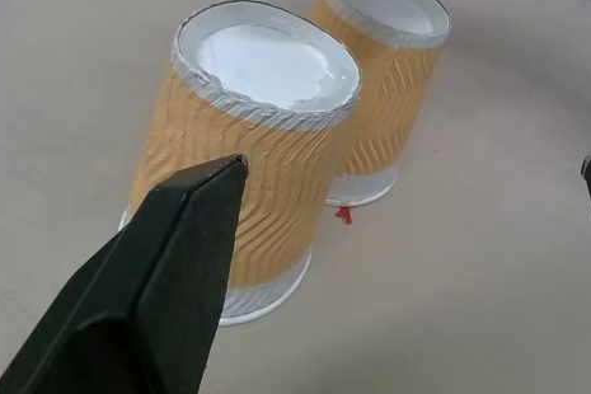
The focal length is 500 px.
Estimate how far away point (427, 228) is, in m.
0.25
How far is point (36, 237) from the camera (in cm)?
17.2
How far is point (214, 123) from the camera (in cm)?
13.1
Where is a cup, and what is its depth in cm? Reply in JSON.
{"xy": [261, 85], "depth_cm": 13.4}
